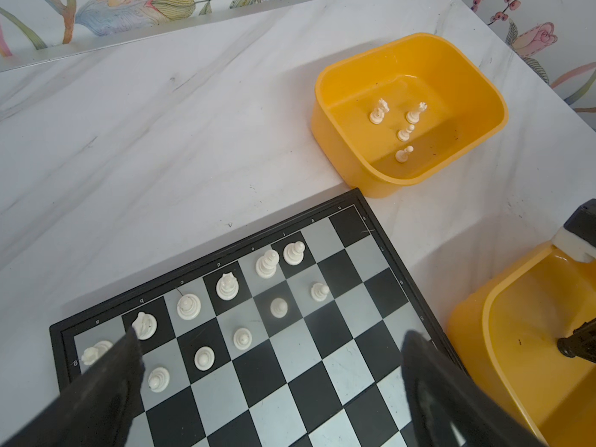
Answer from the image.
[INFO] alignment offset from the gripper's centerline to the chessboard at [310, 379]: right by 0.03 m, down by 0.16 m
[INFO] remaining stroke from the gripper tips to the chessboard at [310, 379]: 0.09 m
